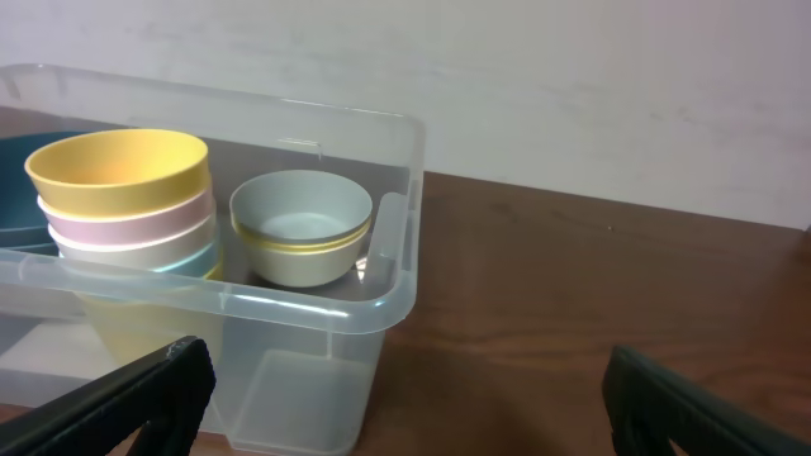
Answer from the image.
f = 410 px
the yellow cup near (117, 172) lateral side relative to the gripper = left
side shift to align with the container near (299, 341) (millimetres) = left by 45
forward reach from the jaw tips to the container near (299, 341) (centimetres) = 7.2
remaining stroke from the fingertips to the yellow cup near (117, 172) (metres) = 0.145
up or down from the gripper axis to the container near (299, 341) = down
